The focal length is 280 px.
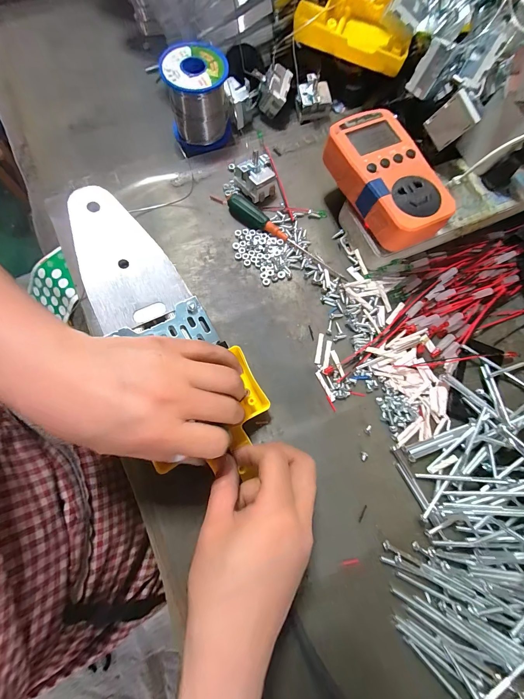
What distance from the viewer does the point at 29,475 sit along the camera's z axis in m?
0.224

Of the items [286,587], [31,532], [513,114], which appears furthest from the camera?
[513,114]

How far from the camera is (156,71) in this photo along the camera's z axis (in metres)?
0.351

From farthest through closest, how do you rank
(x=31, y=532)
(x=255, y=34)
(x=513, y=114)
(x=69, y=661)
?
(x=255, y=34), (x=69, y=661), (x=513, y=114), (x=31, y=532)

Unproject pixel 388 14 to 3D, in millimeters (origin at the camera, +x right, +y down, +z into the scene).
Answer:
(128, -339, 289)

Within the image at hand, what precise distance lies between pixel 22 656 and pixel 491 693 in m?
0.314

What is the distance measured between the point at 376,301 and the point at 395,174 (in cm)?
10.9

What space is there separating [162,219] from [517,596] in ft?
1.446

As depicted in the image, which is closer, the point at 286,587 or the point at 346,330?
the point at 286,587

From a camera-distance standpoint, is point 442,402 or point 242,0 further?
point 242,0

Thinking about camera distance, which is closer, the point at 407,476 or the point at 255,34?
the point at 407,476

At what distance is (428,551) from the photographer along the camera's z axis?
22.4cm

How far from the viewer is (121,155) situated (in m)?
0.315

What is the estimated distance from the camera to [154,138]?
32.2cm

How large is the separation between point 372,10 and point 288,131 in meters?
0.146

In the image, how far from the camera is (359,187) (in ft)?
0.820

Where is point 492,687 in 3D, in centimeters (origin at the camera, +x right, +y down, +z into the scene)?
(16.4, 24.1, 20.3)

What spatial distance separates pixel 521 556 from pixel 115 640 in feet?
1.299

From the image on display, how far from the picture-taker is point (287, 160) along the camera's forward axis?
329 mm

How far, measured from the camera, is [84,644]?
285mm

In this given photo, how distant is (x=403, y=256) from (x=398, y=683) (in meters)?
0.342

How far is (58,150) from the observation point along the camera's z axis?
0.324 metres

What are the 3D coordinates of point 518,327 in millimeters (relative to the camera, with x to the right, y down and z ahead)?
(258, -22, 286)
